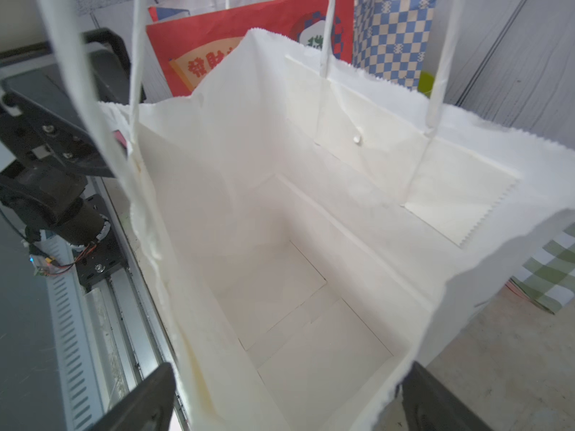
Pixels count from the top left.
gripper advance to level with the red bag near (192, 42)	21.9 centimetres
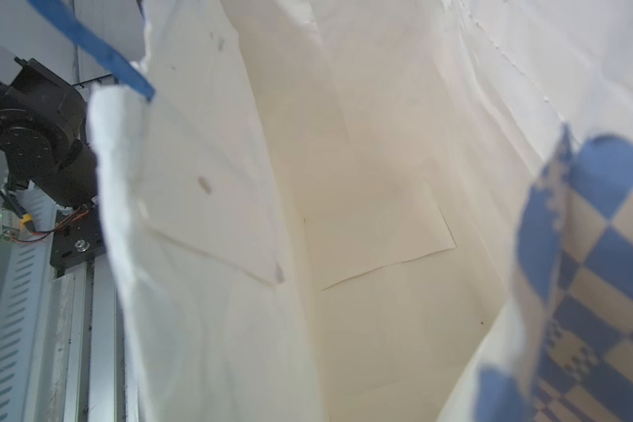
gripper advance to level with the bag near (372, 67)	19.0 centimetres
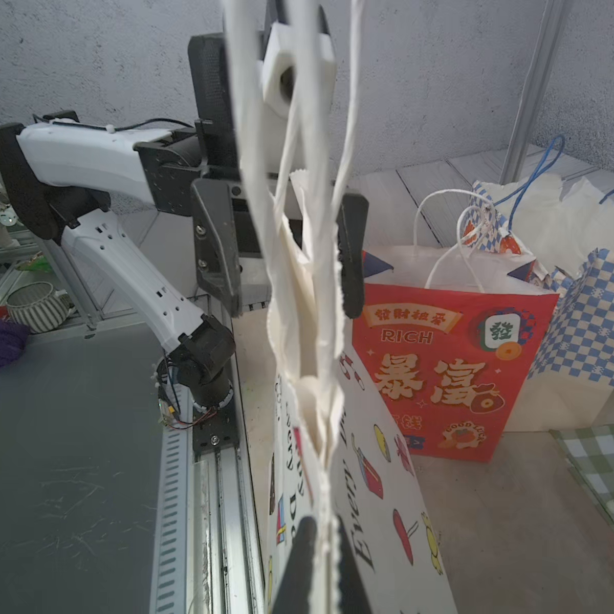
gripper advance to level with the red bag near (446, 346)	27.8 centimetres
